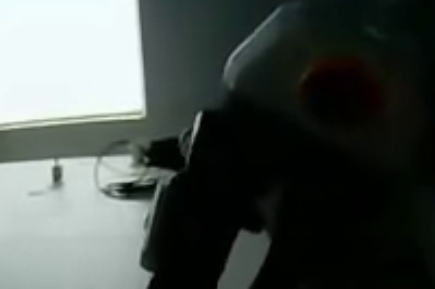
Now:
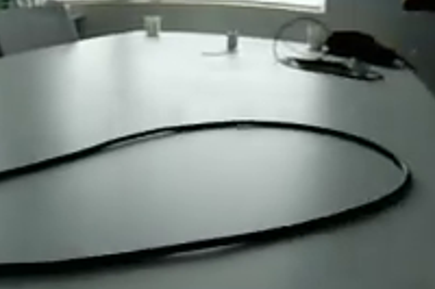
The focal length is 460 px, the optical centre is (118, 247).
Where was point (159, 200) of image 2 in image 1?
out of view
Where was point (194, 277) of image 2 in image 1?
out of view
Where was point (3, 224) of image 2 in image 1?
out of view
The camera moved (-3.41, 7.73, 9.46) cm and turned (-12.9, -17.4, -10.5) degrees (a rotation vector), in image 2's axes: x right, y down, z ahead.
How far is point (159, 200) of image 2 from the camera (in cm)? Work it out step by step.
In image 1: out of view, so can't triangulate
Estimated depth ≈ 35.7 cm
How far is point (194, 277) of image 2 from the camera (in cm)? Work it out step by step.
In image 1: out of view, so can't triangulate
Estimated depth ≈ 26.4 cm
